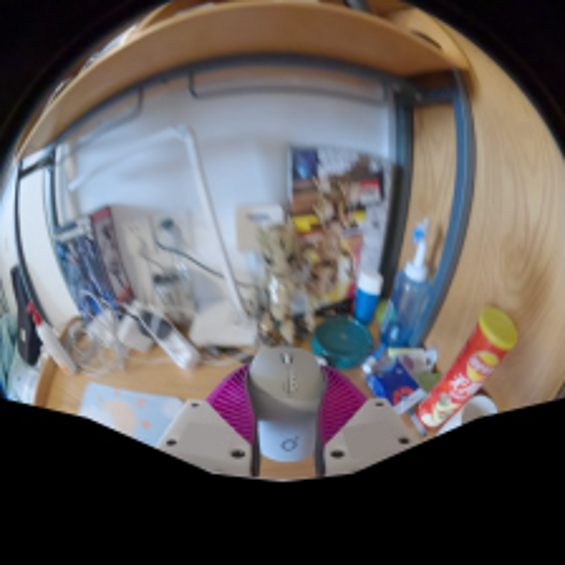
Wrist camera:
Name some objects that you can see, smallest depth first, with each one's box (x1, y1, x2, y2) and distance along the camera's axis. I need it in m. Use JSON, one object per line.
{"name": "blue small box", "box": [366, 358, 426, 414], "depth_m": 0.306}
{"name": "blue spray bottle", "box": [381, 219, 431, 348], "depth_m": 0.326}
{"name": "colorful poster", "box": [290, 146, 391, 308], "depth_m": 0.358}
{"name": "white power strip", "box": [134, 303, 202, 368], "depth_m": 0.366}
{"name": "blue bottle with white cap", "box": [353, 270, 383, 325], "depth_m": 0.396}
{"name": "teal round container", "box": [310, 315, 373, 368], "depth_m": 0.397}
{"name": "white desk lamp", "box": [174, 126, 257, 346], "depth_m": 0.451}

